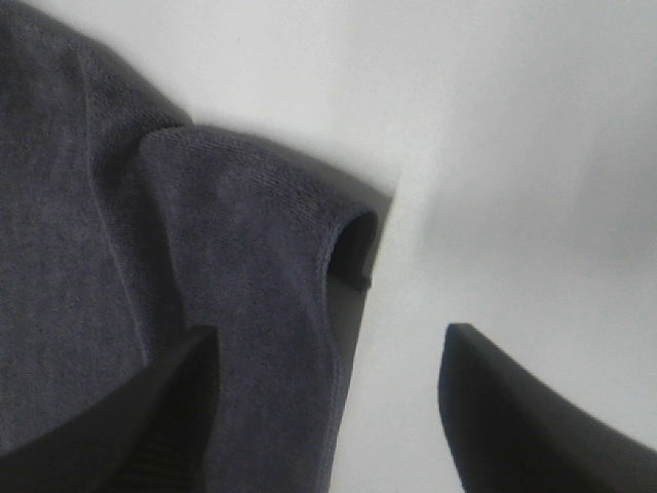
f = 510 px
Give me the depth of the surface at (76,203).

~27.1 cm

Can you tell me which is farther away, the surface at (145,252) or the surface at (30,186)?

The surface at (30,186)

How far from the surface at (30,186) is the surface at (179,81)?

~11.9 cm

